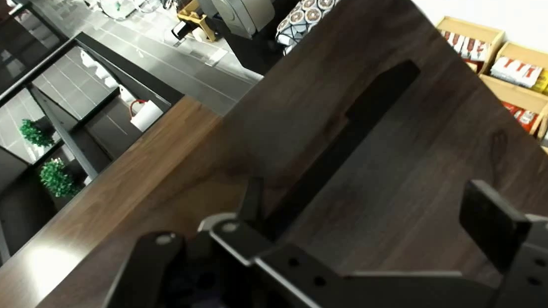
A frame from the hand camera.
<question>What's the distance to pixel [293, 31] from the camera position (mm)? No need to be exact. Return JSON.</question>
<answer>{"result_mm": 1175}</answer>
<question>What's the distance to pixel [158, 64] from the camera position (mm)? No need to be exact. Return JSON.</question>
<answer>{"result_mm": 1911}</answer>
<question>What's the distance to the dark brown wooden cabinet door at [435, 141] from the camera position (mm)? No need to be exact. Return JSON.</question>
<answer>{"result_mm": 188}</answer>
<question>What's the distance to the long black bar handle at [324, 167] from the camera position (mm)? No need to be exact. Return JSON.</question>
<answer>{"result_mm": 180}</answer>
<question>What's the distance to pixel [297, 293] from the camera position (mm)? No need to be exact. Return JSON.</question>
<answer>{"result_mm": 81}</answer>
